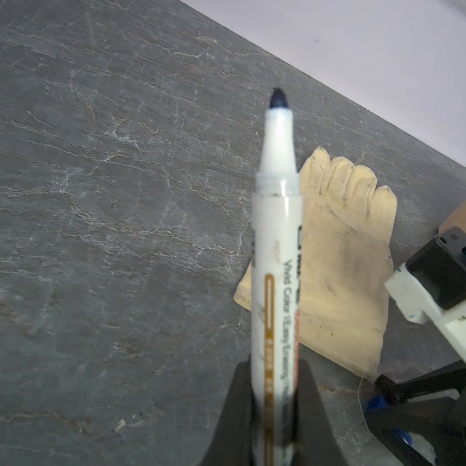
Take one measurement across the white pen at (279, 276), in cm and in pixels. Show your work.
Real size ≈ 1.2 cm
Edges: (251, 276), (300, 277)
Size in pixels = √((300 − 251)² + (277 − 276)²) = 49 px
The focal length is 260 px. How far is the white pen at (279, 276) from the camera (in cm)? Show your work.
Depth = focal length × real size / size in pixels = 260 × 1.2 / 49 = 6.4 cm
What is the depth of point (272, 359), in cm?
6.6
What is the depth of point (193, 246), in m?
0.222
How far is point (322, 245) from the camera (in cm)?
26.7
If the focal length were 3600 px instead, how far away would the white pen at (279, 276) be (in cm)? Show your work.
Depth = focal length × real size / size in pixels = 3600 × 1.2 / 49 = 88.2 cm
